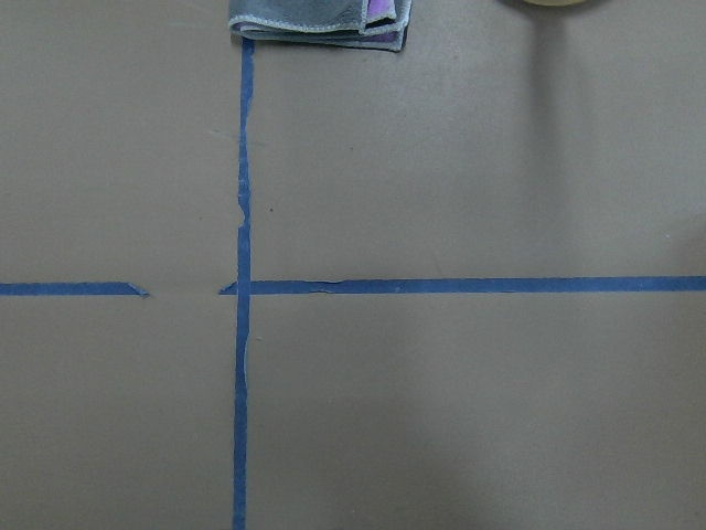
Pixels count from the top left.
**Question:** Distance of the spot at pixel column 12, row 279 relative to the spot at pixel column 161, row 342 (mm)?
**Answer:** ~132mm

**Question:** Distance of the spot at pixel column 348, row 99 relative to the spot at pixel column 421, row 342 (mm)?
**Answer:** ~186mm

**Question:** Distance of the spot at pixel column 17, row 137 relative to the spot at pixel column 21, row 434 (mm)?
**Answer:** ~232mm

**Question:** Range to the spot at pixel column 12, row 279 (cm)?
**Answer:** Looks like 39.7cm.

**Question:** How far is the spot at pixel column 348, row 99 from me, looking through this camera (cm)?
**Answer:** Roughly 37.8cm from the viewpoint.

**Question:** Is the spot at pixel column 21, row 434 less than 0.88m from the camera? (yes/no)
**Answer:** yes

